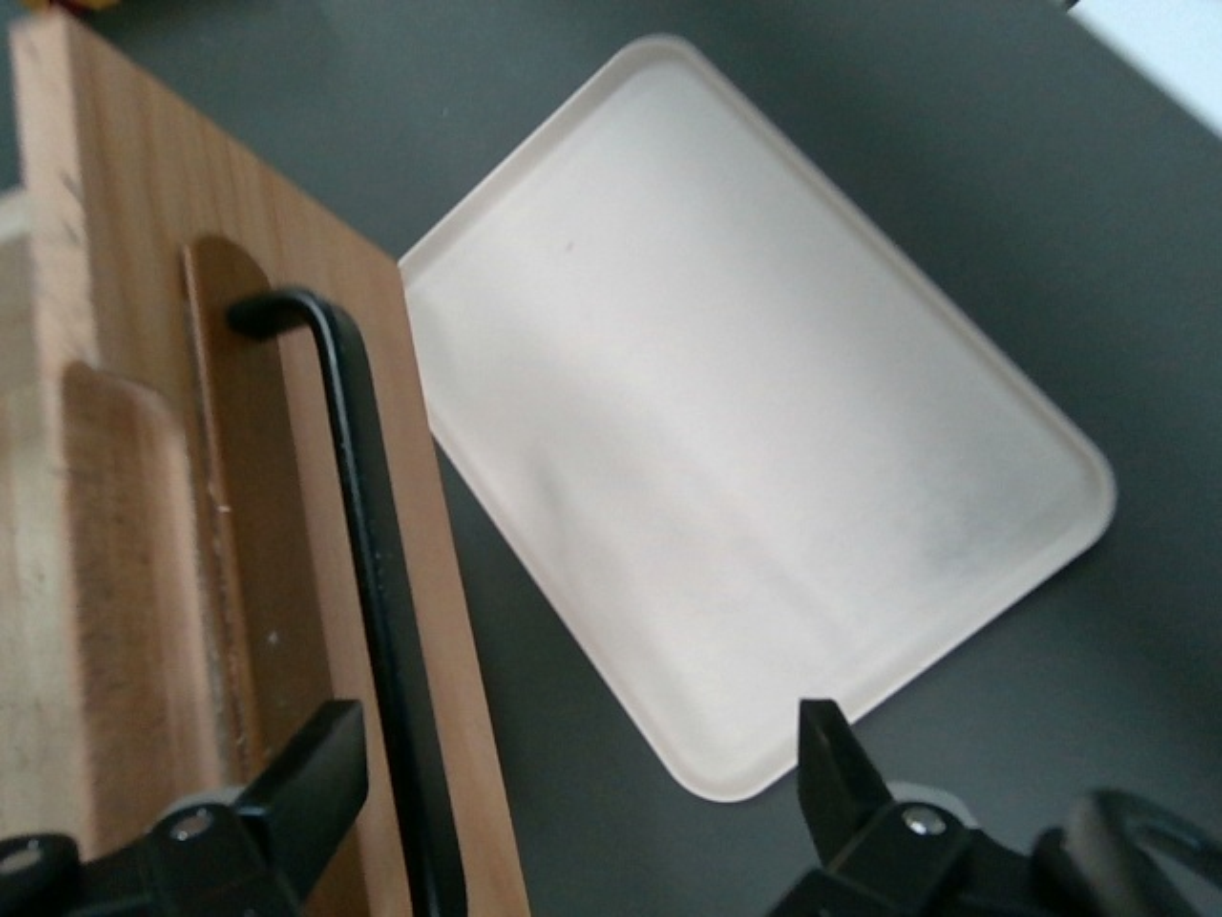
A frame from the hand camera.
Q: Would a 20 inches slot accommodate the tray at <766, 469> widthwise? Answer yes or no.
A: yes
